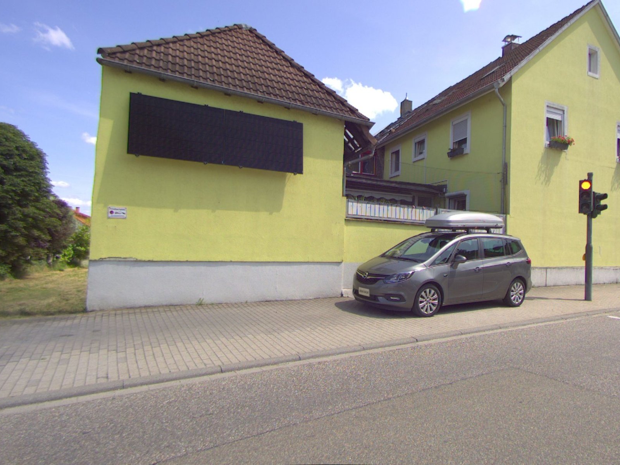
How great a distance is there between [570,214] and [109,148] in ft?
45.1

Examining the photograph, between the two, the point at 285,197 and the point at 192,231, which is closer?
the point at 192,231

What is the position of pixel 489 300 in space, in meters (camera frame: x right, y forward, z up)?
(4.26, 8.78, -1.54)

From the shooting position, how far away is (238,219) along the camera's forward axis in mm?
8218

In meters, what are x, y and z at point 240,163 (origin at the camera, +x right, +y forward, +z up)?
(-1.41, 7.99, 1.37)

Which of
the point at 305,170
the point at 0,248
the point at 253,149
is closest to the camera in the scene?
the point at 253,149

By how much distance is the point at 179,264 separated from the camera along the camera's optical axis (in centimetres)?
780

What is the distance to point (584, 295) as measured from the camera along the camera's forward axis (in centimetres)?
967

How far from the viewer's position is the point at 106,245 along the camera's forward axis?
7266 mm

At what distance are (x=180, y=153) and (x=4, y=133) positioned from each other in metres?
32.5

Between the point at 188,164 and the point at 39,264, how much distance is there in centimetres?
3886

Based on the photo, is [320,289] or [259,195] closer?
[259,195]

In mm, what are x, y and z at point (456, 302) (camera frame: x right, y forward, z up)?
(3282, 8335, -1505)

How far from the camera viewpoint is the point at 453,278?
762cm

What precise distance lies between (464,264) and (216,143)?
5.63 meters

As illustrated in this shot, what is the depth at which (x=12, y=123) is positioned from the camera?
109 ft

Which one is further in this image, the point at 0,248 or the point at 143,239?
the point at 0,248

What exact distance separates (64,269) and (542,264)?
4047 cm

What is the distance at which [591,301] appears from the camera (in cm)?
908

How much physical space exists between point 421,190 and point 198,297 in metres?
10.2

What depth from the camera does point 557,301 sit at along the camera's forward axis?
8.99m

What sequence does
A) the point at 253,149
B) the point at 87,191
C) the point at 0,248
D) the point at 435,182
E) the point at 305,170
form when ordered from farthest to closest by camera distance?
the point at 0,248
the point at 435,182
the point at 305,170
the point at 253,149
the point at 87,191

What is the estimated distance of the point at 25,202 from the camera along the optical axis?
3256 centimetres
